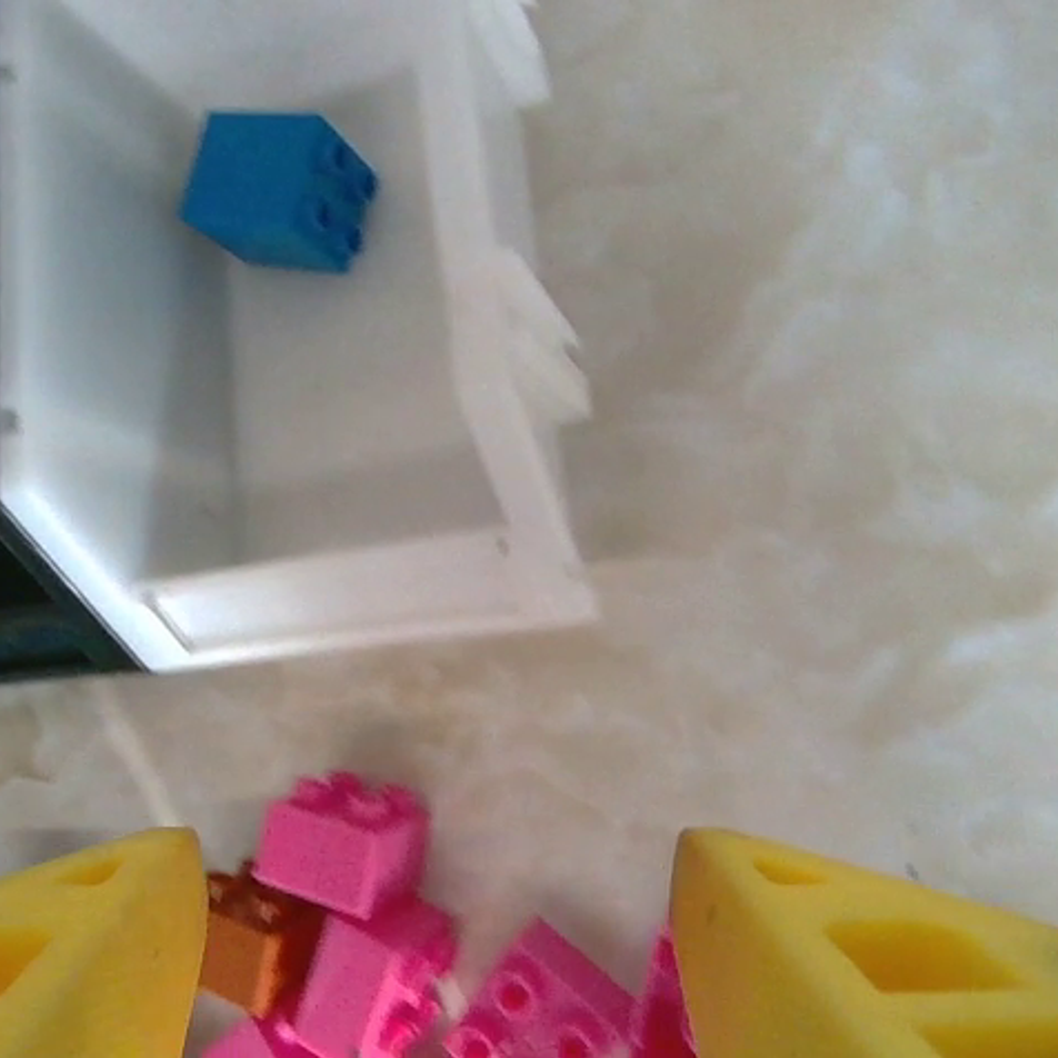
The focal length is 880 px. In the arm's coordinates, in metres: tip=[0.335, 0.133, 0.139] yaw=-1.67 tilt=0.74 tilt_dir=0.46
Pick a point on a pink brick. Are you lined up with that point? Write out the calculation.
Pink brick: at (341, 843)
Where the gripper would land if lowered vertically: (666, 768)
Error right in the image ≈ -0.069 m
Error up in the image ≈ -0.017 m
Image right, in the arm's axes = (cos(yaw), sin(yaw)) = (cos(-1.67), sin(-1.67)) = (-0.099, -0.995)
Image up, in the arm's axes = (-sin(yaw), cos(yaw)) = (0.995, -0.099)
Move = error right × image right + error up × image up = -0.069 × (-0.099, -0.995) + (-0.017) × (0.995, -0.099) = (-0.010, 0.070) m
Target = tip + move = (0.335, 0.133) + (-0.010, 0.070) = (0.325, 0.203) m
Length of the move = √((-0.010)² + 0.070²) = 0.071 m
Lined up (within 0.02 m)? 0.071 ≥ 0.02, so no
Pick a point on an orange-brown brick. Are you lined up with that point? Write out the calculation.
Orange-brown brick: at (263, 932)
Where the gripper would land if lowered vertically: (666, 768)
Error right in the image ≈ -0.091 m
Error up in the image ≈ -0.039 m
Image right, in the arm's axes = (cos(yaw), sin(yaw)) = (cos(-1.67), sin(-1.67)) = (-0.099, -0.995)
Image up, in the arm's axes = (-sin(yaw), cos(yaw)) = (0.995, -0.099)
Move = error right × image right + error up × image up = -0.091 × (-0.099, -0.995) + (-0.039) × (0.995, -0.099) = (-0.030, 0.094) m
Target = tip + move = (0.335, 0.133) + (-0.030, 0.094) = (0.305, 0.227) m
Length of the move = √((-0.030)² + 0.094²) = 0.099 m
Lined up (within 0.02 m)? 0.099 ≥ 0.02, so no
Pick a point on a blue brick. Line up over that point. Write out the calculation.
Blue brick: at (283, 190)
Where the gripper would land if lowered vertically: (666, 768)
Error right in the image ≈ -0.084 m
Error up in the image ≈ 0.147 m
Image right, in the arm's axes = (cos(yaw), sin(yaw)) = (cos(-1.67), sin(-1.67)) = (-0.099, -0.995)
Image up, in the arm's axes = (-sin(yaw), cos(yaw)) = (0.995, -0.099)
Move = error right × image right + error up × image up = -0.084 × (-0.099, -0.995) + 0.147 × (0.995, -0.099) = (0.155, 0.069) m
Target = tip + move = (0.335, 0.133) + (0.155, 0.069) = (0.490, 0.202) m
Length of the move = √(0.155² + 0.069²) = 0.170 m
Lined up to begin with (within 0.02 m)? 0.170 ≥ 0.02, so no
